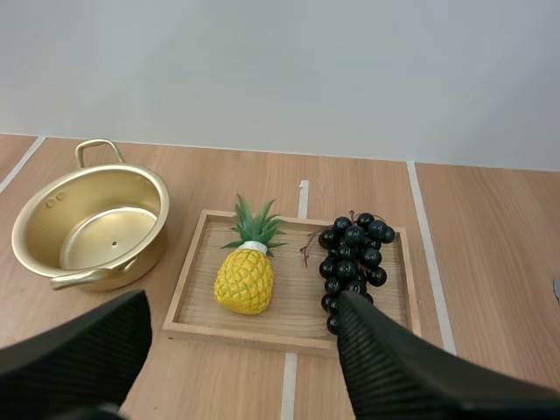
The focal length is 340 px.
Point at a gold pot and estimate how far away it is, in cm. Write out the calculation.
Pixel: (90, 231)
Opposite edges: (46, 186), (152, 267)
Apparent size = √((152 − 46)² + (267 − 186)²) = 133 px
Real size ≈ 16.0 cm
Distance from the camera = focal length × real size / apparent size = 340 × 16.0 / 133 = 40.9 cm
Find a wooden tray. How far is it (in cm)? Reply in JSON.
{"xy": [292, 325], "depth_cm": 36.4}
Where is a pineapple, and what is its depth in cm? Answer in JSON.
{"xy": [246, 276], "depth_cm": 33.7}
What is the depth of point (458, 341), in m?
0.362
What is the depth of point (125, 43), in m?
0.434
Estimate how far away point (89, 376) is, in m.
0.082
